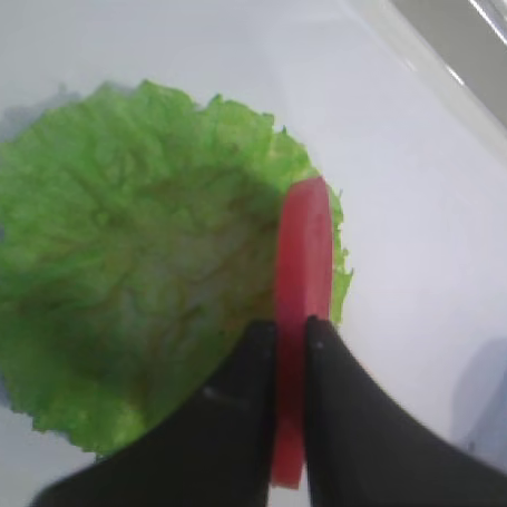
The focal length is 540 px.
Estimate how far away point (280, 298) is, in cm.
12.0
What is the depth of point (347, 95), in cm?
21.0
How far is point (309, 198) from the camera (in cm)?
13.1
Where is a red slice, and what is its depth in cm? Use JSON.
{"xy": [303, 275], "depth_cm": 12.1}
